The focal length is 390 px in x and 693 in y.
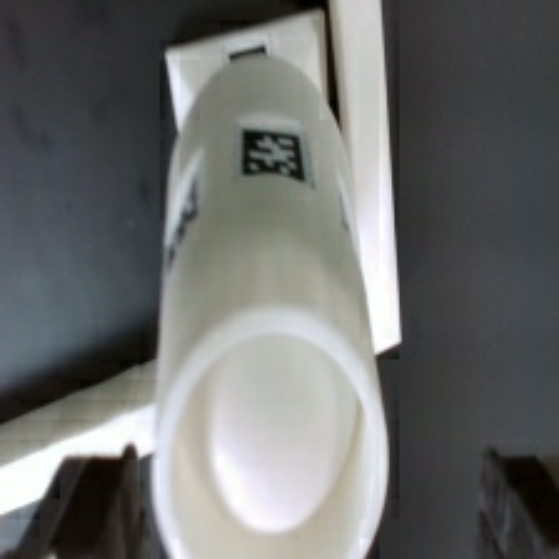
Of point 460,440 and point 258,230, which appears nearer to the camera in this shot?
point 258,230

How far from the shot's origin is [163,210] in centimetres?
24.6

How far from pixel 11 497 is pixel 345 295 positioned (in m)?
0.253

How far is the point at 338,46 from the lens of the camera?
0.209m

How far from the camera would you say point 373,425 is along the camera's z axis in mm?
106

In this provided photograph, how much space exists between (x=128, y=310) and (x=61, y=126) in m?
0.074

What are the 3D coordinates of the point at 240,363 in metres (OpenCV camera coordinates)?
(-0.012, 0.014, 0.113)

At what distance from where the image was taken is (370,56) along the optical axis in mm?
203

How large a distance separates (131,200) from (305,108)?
131 millimetres

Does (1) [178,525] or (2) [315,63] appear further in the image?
(2) [315,63]

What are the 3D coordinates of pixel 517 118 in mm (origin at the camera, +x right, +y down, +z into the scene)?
(148, -56, 250)

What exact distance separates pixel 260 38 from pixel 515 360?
0.759 ft

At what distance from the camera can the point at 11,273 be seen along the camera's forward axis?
24.8cm

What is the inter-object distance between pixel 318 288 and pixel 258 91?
0.073 m

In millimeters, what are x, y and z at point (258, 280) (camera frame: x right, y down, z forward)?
(-7, 1, 103)

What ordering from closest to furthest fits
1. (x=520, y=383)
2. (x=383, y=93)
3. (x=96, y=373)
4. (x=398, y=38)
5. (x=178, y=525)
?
(x=178, y=525)
(x=383, y=93)
(x=398, y=38)
(x=96, y=373)
(x=520, y=383)

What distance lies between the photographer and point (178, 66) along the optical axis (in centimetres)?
22.0

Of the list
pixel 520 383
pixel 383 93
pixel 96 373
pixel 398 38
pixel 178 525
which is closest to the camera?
pixel 178 525

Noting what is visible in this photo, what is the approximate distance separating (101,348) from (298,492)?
194 millimetres

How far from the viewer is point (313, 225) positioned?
120 mm

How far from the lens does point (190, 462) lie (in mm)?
113

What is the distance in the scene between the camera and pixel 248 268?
0.347ft
